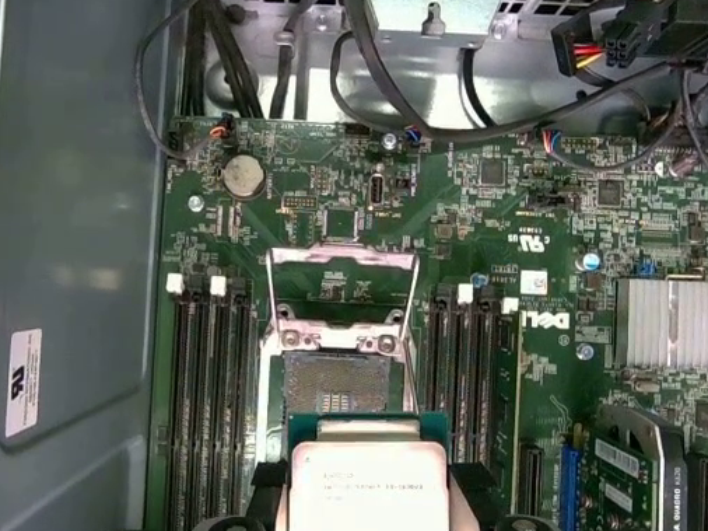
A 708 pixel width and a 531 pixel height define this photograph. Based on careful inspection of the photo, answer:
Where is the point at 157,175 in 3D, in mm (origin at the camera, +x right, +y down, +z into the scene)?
(-96, -44, 267)

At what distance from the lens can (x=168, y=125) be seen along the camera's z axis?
27.6cm

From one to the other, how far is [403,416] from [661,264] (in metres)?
0.189

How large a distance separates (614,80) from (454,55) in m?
0.080

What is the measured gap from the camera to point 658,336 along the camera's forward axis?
0.869 ft

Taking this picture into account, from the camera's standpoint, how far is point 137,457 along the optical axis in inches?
10.36

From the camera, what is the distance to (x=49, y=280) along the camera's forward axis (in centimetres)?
17.3

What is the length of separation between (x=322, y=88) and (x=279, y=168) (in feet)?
0.171

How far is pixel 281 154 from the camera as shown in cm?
27.5

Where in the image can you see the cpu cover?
(344, 257)

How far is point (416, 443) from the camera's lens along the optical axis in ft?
0.482

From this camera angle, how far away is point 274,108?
0.945 feet

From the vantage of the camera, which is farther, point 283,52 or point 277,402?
point 283,52

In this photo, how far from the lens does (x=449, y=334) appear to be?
270mm

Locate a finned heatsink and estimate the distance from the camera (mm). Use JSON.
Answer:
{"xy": [675, 321], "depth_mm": 265}

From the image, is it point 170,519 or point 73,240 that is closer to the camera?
point 73,240

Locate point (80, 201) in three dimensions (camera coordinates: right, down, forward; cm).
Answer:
(-9.7, -2.3, 19.1)

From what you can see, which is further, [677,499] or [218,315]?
[218,315]

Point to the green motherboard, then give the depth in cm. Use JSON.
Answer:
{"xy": [501, 217], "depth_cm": 27.6}

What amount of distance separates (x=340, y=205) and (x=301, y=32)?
3.82 inches
